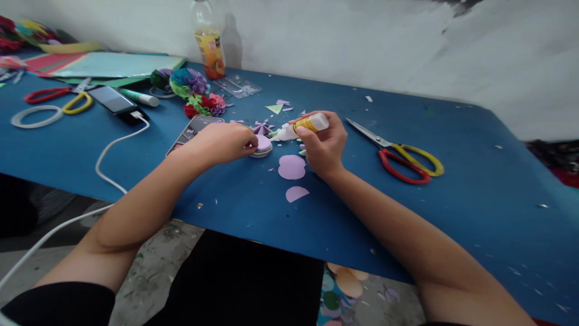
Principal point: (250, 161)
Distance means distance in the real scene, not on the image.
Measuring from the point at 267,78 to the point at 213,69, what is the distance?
0.165m

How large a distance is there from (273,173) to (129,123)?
34.0 centimetres

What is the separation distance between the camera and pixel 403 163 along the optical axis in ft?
0.958

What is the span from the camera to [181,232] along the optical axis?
3.038ft

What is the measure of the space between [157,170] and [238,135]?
0.388ft

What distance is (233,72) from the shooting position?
0.475 m

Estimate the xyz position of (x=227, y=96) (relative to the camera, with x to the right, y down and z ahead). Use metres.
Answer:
(-0.064, -0.243, 0.400)

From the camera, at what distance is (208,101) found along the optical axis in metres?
0.336

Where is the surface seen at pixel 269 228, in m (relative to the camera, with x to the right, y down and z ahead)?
(0.031, 0.137, 0.224)

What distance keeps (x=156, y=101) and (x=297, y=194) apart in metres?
0.437

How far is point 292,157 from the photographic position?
0.294m

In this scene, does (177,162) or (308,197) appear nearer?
(177,162)

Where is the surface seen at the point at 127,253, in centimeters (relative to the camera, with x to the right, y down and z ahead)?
(-16.8, 16.5, 19.5)

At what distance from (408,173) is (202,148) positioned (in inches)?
15.34

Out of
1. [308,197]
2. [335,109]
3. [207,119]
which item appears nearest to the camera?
[308,197]

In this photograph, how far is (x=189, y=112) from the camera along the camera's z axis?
0.336 m

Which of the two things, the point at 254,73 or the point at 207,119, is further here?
the point at 254,73

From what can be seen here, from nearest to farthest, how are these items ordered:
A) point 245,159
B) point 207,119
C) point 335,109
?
point 245,159 < point 207,119 < point 335,109

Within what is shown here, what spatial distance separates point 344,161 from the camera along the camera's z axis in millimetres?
299

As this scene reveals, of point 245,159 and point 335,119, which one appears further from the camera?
point 245,159

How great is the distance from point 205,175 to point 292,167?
16.8cm

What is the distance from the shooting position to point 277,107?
0.375 metres

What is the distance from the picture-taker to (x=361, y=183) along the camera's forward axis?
0.657 ft
